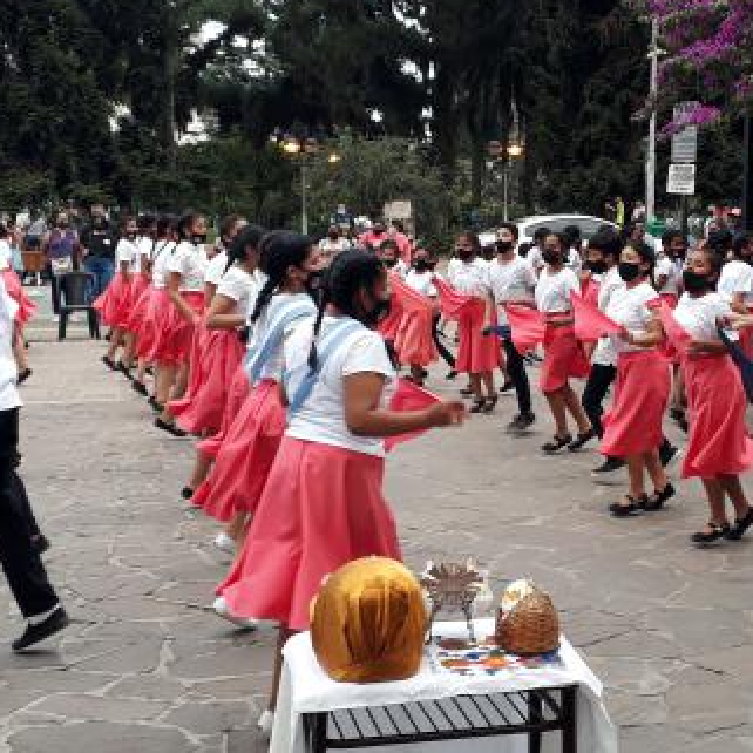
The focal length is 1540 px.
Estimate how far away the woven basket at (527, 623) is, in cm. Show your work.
Edges: (527, 580), (527, 657)
Actual size ≈ 18.6 cm
Size in the image = 657 - 580 = 77 px
Depth = focal length × actual size / size in the image = 1540 × 18.6 / 77 = 372.0 cm
